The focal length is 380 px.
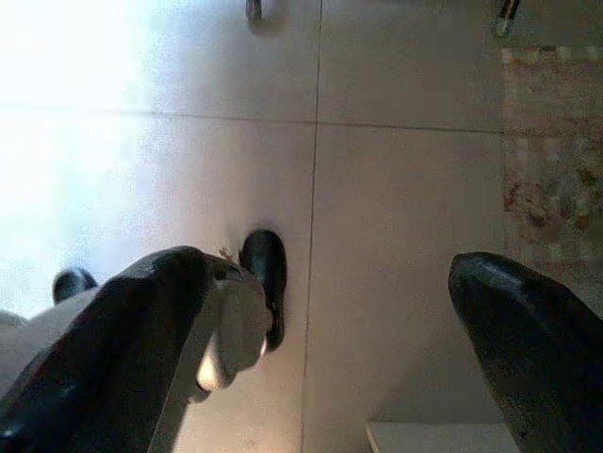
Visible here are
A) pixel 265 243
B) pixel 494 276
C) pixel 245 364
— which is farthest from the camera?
pixel 265 243

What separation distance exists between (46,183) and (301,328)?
489mm

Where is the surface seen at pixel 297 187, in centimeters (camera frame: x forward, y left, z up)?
(62.3, 0.6, 6.3)

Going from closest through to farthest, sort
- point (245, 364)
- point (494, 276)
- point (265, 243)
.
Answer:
point (494, 276) < point (245, 364) < point (265, 243)

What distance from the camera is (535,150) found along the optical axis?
0.64 m

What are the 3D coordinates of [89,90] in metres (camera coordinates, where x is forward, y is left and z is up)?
(0.626, 0.352, 0.227)

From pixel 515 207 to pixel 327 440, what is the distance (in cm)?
50.1

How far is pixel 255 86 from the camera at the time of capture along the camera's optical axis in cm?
62.4

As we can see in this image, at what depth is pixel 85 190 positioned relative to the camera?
0.62m

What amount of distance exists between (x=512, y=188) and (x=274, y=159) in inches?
15.85

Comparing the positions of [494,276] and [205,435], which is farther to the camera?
[205,435]

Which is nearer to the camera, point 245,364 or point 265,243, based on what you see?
point 245,364

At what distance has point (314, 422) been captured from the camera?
62.6 cm

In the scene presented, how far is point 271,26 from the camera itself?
623 millimetres

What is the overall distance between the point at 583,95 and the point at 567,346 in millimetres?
766

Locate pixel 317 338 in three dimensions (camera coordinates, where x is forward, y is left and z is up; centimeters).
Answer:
(62.4, -2.7, -18.5)

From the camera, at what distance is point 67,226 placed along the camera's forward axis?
623 millimetres

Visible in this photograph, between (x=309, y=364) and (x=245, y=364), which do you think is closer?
(x=245, y=364)

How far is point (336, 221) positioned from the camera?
2.038ft

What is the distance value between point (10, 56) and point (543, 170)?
3.004ft

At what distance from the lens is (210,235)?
2.036ft

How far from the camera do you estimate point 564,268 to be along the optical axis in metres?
0.62

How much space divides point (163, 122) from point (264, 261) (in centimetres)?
28.7
